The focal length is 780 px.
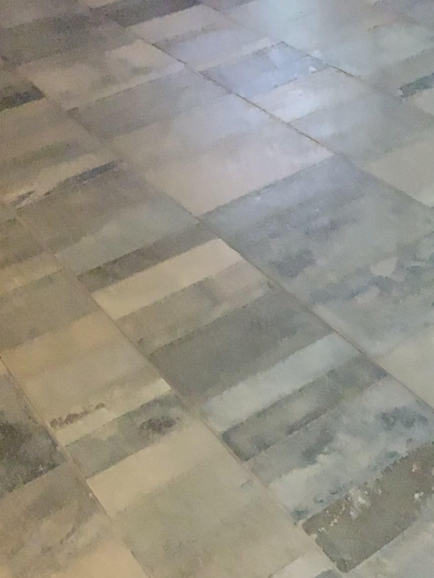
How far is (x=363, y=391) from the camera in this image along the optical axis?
189 centimetres

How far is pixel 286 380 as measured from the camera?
1.92 meters

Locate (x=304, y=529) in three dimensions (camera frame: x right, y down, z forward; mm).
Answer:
(179, 494, 1602)

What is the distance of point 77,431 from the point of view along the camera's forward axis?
1.84 m

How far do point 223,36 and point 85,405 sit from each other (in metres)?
2.26

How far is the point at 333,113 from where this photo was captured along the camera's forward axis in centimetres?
296

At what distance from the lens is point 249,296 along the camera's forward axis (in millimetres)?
2173

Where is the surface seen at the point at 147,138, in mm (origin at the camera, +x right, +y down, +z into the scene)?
(-260, -557, 2878)

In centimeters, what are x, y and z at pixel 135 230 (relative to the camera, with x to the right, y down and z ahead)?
(-26, -19, 245)

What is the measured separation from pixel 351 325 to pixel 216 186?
0.79m

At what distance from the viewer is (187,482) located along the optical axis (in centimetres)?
171

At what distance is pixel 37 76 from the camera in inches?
132

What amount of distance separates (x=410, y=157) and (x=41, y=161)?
1310 mm

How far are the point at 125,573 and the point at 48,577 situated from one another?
153mm

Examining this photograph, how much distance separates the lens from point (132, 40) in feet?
11.8

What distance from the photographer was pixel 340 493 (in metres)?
1.67

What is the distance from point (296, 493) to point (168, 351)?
1.76 ft

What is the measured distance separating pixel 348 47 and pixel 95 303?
1.89 metres
